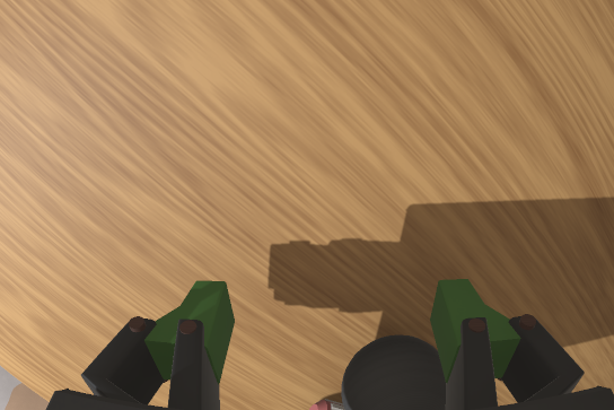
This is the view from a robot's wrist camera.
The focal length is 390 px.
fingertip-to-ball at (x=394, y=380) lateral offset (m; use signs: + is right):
+0.021
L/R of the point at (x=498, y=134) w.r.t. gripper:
right
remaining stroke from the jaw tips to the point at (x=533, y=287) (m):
0.028
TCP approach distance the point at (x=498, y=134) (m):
0.034
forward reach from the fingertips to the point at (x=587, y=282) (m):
0.030
